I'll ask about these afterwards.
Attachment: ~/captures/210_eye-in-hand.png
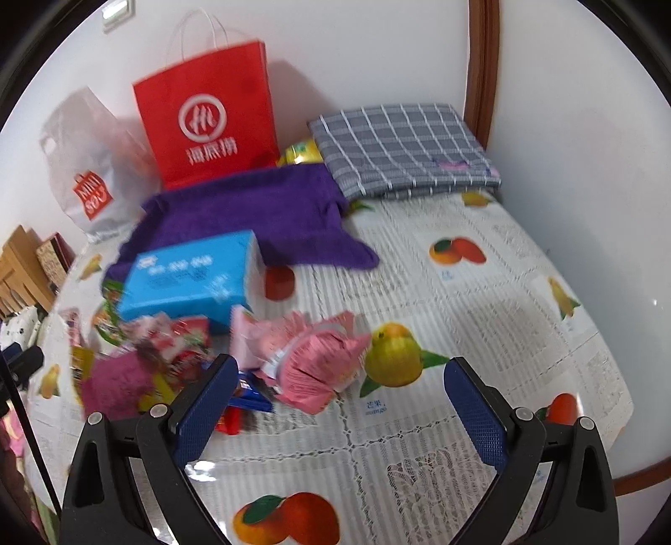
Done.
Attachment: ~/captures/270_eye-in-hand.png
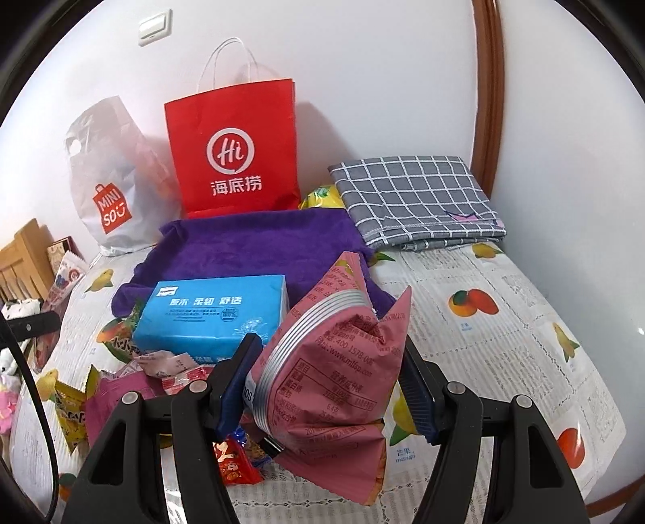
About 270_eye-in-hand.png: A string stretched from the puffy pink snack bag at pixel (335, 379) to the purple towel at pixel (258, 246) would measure 35 cm.
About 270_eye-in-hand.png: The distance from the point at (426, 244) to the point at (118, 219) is 57 cm.
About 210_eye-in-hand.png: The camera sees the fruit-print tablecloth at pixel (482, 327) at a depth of 23 cm.
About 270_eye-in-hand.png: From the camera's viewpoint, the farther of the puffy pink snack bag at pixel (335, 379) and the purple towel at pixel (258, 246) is the purple towel.
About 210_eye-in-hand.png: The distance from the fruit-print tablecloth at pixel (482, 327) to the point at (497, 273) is 9 cm.
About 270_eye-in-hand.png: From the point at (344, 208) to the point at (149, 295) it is 34 cm.
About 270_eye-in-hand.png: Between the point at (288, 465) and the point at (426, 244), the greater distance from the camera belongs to the point at (426, 244).
